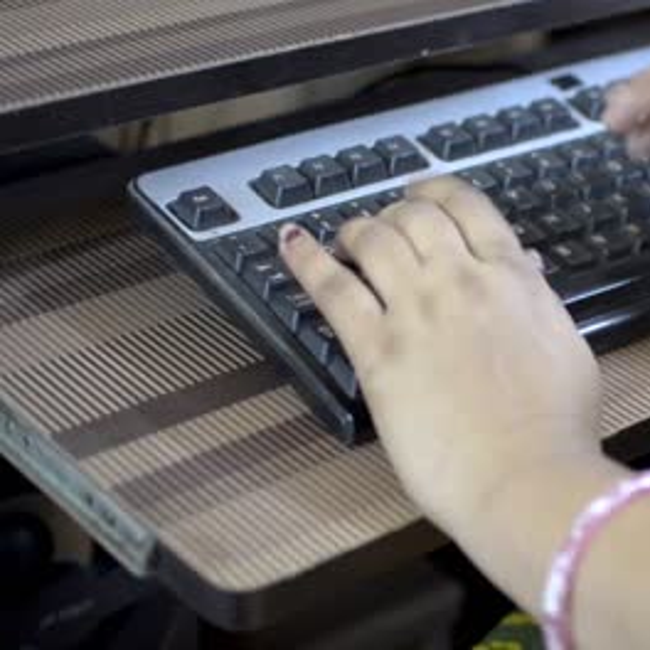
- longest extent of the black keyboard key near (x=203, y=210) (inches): 0.8
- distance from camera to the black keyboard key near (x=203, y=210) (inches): 32.6
